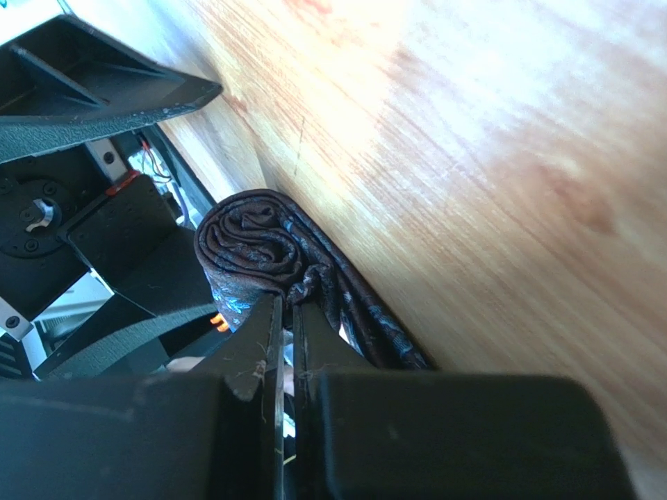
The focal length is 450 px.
What's the sideways correction so the jaws line up with the fabric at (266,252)? Use millimeters. Just the number. Positive means right.
=> -8
How far in the gripper's pointing direction does the fabric lie beyond the fingertips? Use millimeters. Just the number.
=> 9
